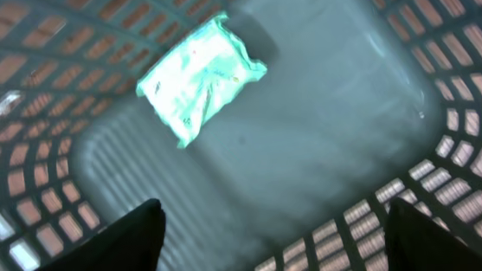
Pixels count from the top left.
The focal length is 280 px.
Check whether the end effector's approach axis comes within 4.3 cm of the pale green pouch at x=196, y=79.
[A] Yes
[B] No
[B] No
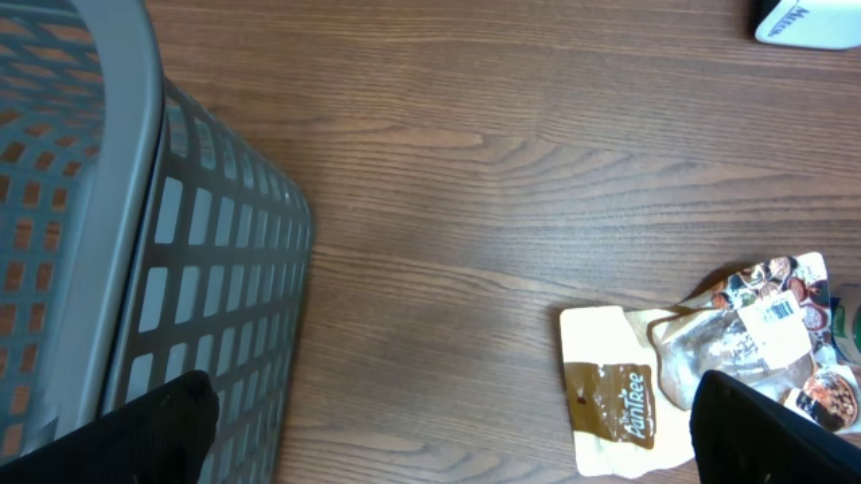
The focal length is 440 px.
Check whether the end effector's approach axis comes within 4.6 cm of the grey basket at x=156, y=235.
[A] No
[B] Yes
[A] No
